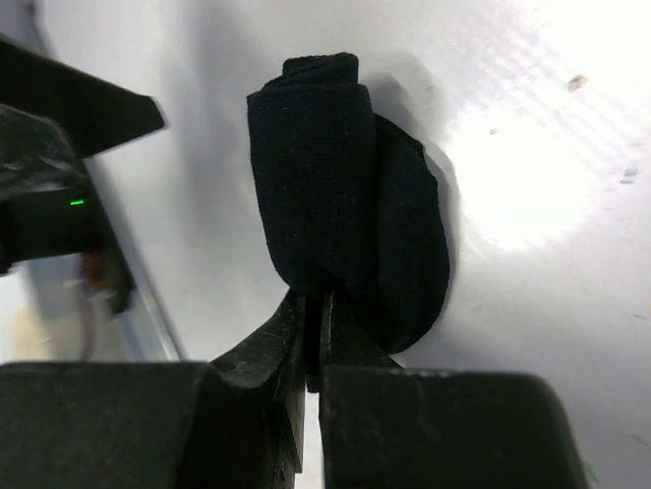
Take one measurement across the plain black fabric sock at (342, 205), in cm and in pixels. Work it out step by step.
Actual size ≈ 5.4 cm
Opposite edges: (263, 219), (436, 190)
Size in pixels = √((436 - 263)² + (219 - 190)²) = 175 px
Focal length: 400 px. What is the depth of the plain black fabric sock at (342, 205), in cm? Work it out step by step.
Distance from the camera = focal length · actual size / size in pixels = 400 · 5.4 / 175 = 12.3 cm
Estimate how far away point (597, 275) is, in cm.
9.9
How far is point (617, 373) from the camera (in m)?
0.099
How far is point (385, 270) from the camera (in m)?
0.125
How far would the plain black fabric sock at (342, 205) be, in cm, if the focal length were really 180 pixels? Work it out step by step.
Distance from the camera = focal length · actual size / size in pixels = 180 · 5.4 / 175 = 5.6 cm
